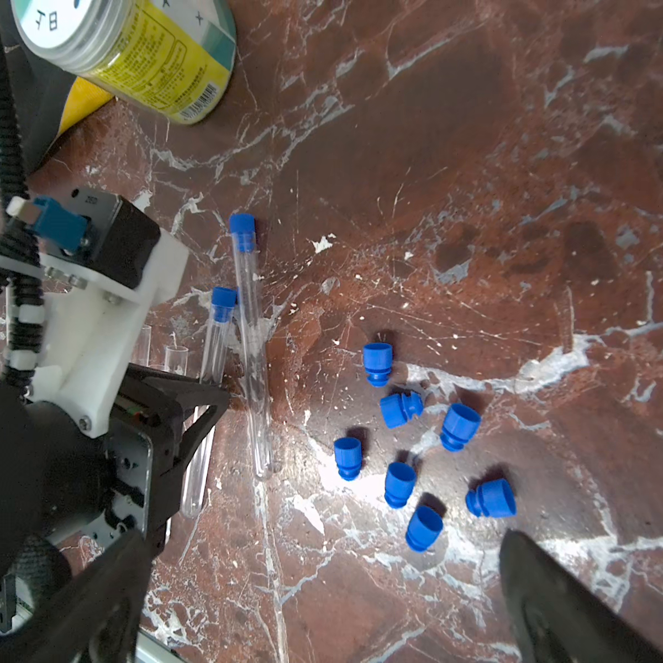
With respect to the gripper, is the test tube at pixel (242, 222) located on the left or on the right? Left.
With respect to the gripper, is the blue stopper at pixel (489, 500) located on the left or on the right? Right.
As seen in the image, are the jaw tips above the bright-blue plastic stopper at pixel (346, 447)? No.
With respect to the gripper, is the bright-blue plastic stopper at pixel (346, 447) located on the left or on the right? Right.
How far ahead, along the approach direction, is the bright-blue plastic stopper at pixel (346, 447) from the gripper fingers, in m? 0.099 m.
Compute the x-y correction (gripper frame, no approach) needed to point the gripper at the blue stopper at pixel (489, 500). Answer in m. Right 0.080 m, then down 0.059 m.
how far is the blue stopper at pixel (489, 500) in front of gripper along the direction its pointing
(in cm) 6.4 cm.
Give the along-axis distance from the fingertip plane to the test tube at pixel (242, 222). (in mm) 179 mm.
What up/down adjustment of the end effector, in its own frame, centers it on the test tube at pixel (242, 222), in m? Up 0.041 m.
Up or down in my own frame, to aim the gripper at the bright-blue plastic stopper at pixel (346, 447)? Down.
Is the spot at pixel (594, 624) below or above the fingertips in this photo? Below.
